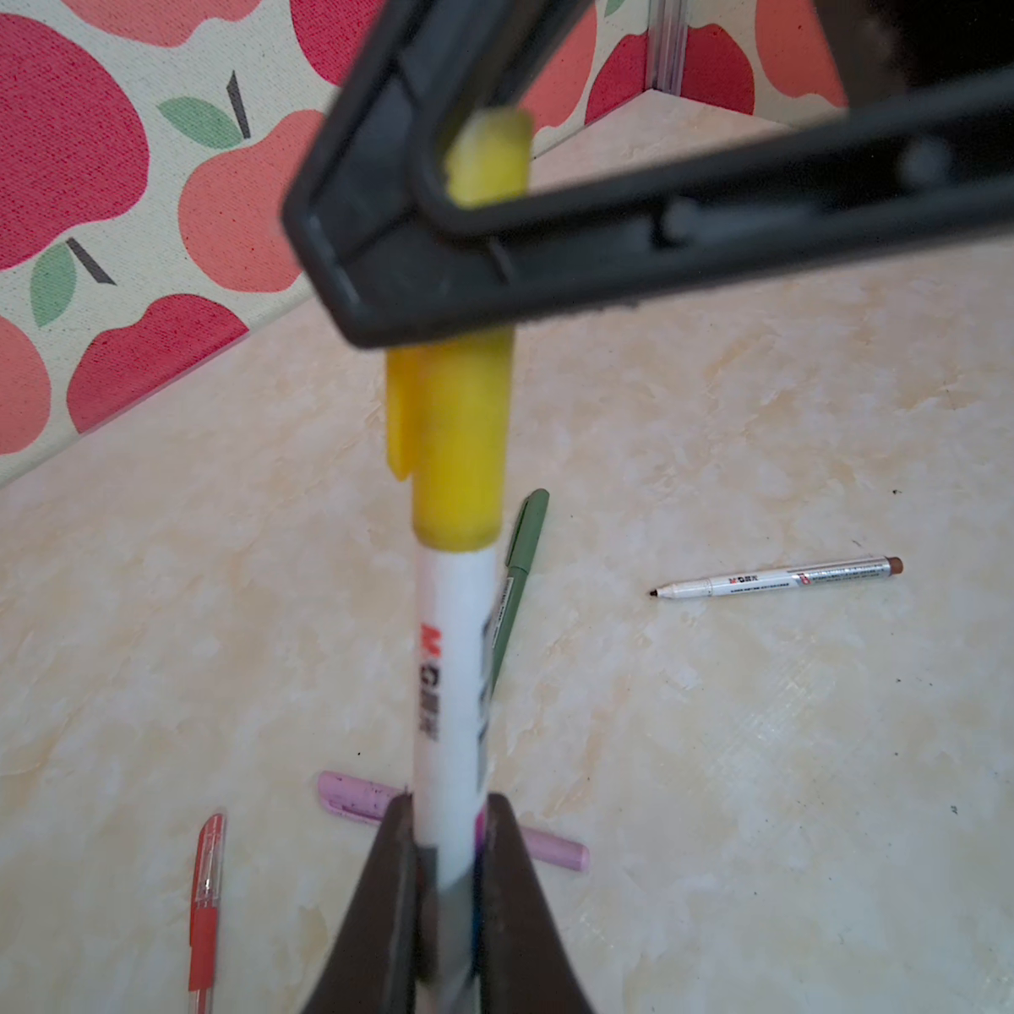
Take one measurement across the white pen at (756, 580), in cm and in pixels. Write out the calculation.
Real size ~ 13.4 cm
Edge pixels: (650, 593), (902, 563)
Apparent size = sqrt((902 - 650)**2 + (593 - 563)**2) = 254 px
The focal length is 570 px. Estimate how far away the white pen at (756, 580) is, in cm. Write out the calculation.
Depth = focal length * real size / apparent size = 570 * 13.4 / 254 = 30.1 cm
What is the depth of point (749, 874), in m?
0.25
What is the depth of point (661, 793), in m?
0.28
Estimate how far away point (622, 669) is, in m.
0.31
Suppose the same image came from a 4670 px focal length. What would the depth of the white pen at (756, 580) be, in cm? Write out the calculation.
Depth = focal length * real size / apparent size = 4670 * 13.4 / 254 = 246.4 cm
